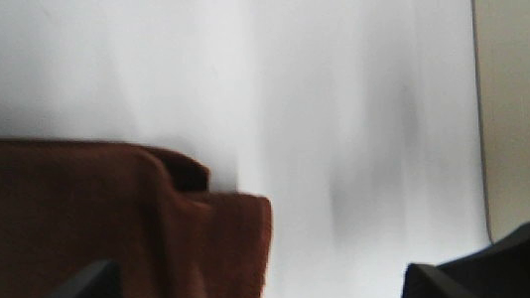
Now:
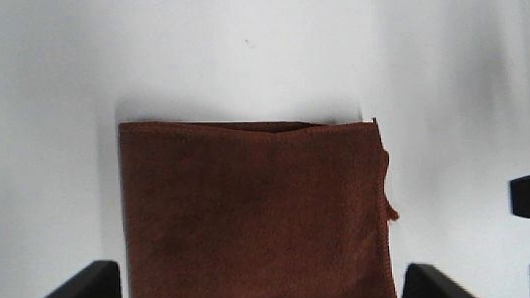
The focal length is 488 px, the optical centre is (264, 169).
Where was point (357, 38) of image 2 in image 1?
[220, 33]
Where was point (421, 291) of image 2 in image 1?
on the gripper
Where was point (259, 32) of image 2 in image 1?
[70, 2]
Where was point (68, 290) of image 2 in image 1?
on the gripper
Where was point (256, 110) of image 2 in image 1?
[57, 115]
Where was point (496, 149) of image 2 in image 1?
[381, 186]
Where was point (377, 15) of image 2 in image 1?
[248, 8]
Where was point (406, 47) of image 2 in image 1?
[283, 54]
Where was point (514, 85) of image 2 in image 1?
[403, 114]
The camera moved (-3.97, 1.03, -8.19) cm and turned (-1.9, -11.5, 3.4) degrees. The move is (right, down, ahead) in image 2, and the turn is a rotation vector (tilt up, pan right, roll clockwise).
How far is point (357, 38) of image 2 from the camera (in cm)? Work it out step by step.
Same point in image 1: (220, 33)
Lens distortion: small
Without the rotation = (220, 33) rotated by (1.9, 11.5, -3.4) degrees = (310, 15)
Disparity in x = 310 - 357 = -47 px
Pixels from centre = 310 - 264 = 46 px
Depth = (focal length * move right - pixels from centre * move ahead) / disparity = (488 * (-3.97) - 46 * (-8.19)) / (-47) = (-1937.36 - (-376.74)) / (-47) = -1560.62 / (-47) = 33.2 cm
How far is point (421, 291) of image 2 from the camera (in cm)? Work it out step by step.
Same point in image 1: it moves with the camera, so can't triangulate
Depth ≈ 10.8 cm
